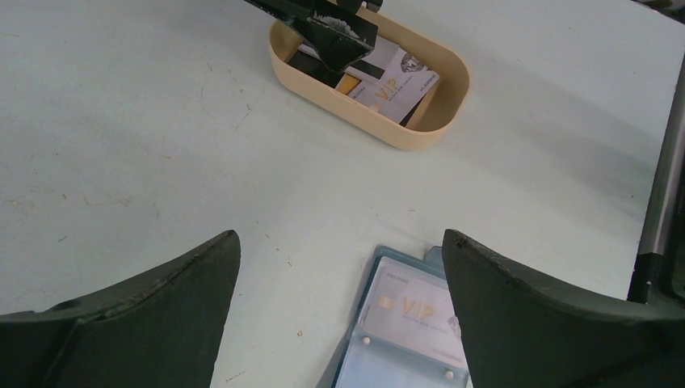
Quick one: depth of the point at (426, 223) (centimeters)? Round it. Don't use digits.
thirty-two centimetres

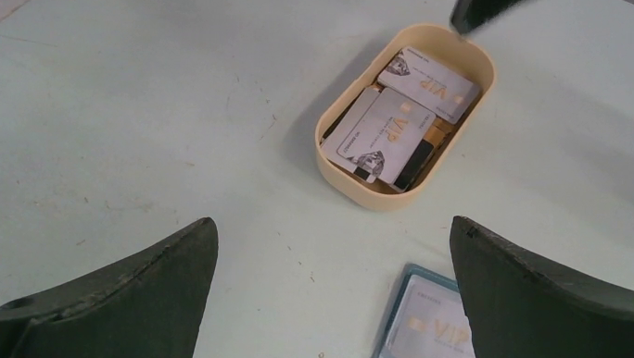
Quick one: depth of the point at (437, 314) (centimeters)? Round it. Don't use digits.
twenty-nine centimetres

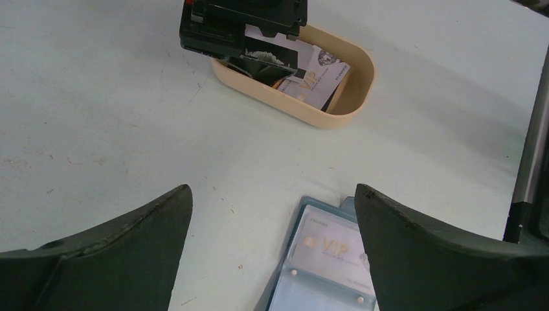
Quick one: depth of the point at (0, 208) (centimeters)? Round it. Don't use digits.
twenty-eight centimetres

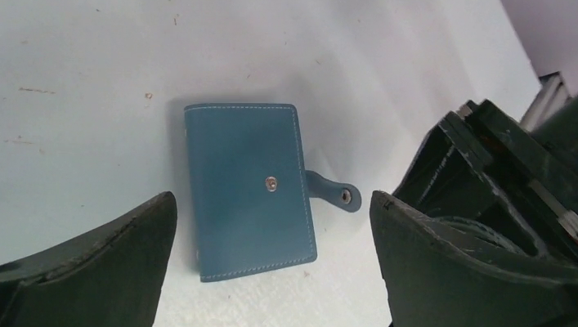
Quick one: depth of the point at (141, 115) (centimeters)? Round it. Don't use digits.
twenty-one centimetres

